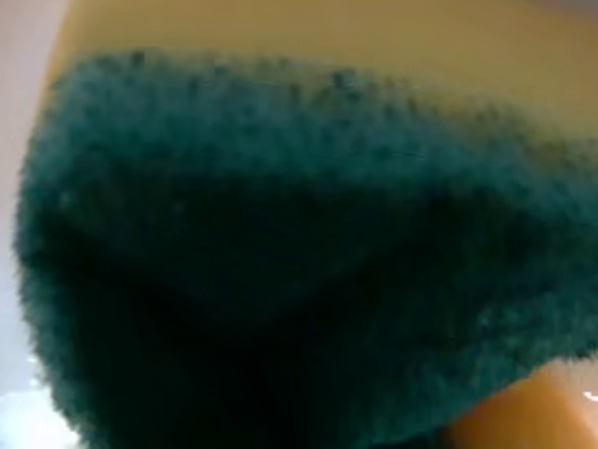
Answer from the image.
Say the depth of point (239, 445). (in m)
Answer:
~0.08 m
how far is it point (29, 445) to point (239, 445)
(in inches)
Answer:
~2 in
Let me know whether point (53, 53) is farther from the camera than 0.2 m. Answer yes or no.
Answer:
no
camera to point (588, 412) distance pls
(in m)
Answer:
~0.12 m
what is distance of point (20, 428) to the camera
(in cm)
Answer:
~11 cm
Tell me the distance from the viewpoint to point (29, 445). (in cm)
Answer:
~11 cm
